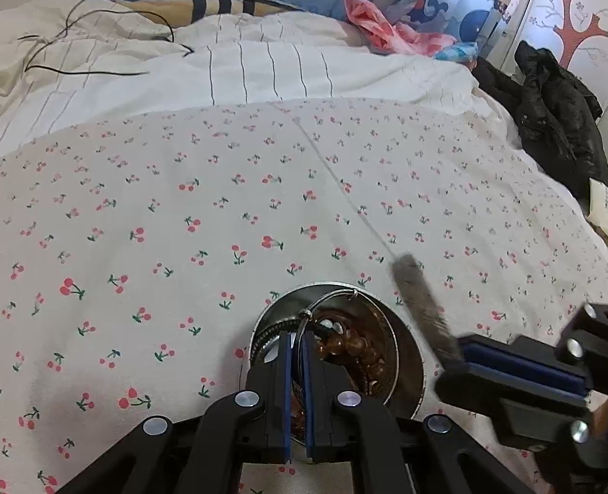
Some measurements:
Pixel x=336, y=299 and pixel x=203, y=45 differ in depth, and the closer of them is pixel x=336, y=299.
Pixel x=384, y=156 and pixel x=380, y=98 differ in depth, and the closer of them is pixel x=384, y=156.
Pixel x=67, y=318 and pixel x=134, y=128 differ in depth, and the closer of them is pixel x=67, y=318.
